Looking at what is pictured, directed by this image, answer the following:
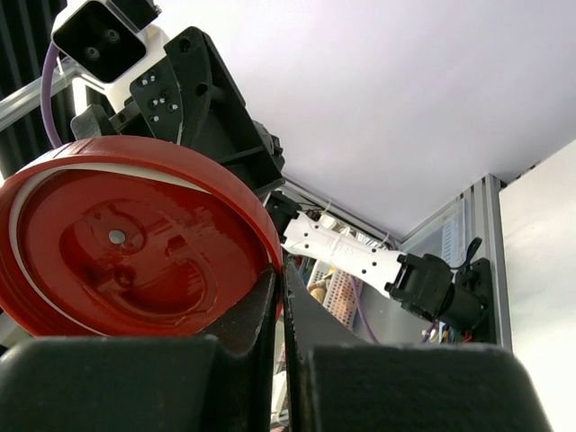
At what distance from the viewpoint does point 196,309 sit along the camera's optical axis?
0.160m

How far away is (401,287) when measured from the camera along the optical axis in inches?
19.95

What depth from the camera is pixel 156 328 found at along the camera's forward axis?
158 millimetres

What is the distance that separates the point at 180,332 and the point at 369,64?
0.592 meters

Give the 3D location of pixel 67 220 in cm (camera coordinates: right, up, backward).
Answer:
(-8.8, -0.1, -14.0)

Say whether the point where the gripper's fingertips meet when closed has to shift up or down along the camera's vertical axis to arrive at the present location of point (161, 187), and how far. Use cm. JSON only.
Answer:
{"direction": "up", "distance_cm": 3.2}

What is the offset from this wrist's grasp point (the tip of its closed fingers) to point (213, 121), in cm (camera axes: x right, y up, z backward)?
(-3.8, 7.5, -4.9)

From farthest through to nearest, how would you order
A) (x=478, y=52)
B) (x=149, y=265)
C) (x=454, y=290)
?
(x=478, y=52) → (x=454, y=290) → (x=149, y=265)

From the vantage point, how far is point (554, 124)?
1.940ft

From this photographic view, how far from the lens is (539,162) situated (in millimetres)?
637

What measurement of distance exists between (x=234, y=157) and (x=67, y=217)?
0.273 ft

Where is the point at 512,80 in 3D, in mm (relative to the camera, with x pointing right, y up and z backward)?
(364, 224, -565)

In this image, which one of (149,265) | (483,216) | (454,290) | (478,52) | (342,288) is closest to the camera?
(149,265)

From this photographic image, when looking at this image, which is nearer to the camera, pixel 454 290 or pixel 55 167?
pixel 55 167

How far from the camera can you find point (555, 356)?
0.401 metres

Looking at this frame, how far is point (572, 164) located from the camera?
513 millimetres

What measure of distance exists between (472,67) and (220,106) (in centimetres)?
53.6

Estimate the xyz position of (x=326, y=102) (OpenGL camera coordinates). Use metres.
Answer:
(0.076, 0.232, -0.698)

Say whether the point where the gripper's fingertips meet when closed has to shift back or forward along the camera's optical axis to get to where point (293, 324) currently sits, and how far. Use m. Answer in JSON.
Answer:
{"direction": "back", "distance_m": 0.065}

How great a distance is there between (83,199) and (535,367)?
504mm

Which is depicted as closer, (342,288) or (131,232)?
(131,232)

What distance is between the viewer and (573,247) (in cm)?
44.6

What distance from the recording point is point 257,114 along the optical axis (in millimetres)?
772

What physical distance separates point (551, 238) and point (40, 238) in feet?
1.905

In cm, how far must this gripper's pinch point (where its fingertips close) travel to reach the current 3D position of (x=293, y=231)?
44.3

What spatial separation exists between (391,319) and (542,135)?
1.475 feet

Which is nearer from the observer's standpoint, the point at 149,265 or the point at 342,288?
the point at 149,265
